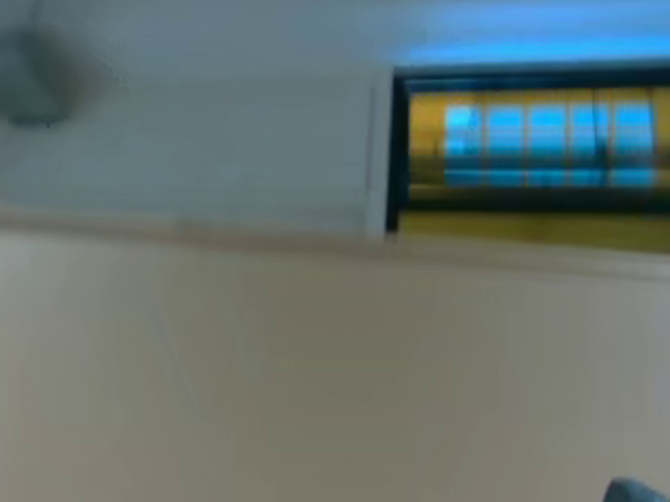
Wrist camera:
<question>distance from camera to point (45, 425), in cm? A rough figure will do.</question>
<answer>72 cm, roughly.</answer>
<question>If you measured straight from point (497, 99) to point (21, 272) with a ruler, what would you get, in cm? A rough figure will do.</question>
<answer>roughly 191 cm</answer>
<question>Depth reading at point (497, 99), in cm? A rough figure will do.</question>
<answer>Depth: 236 cm.</answer>
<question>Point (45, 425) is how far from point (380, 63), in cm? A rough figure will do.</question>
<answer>Best guess: 212 cm.</answer>
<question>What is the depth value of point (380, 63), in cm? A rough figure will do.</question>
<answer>258 cm, roughly.</answer>
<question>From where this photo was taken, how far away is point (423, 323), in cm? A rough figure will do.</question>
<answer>It's 74 cm away.</answer>
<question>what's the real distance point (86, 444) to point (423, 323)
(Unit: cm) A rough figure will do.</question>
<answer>I'd say 39 cm.</answer>
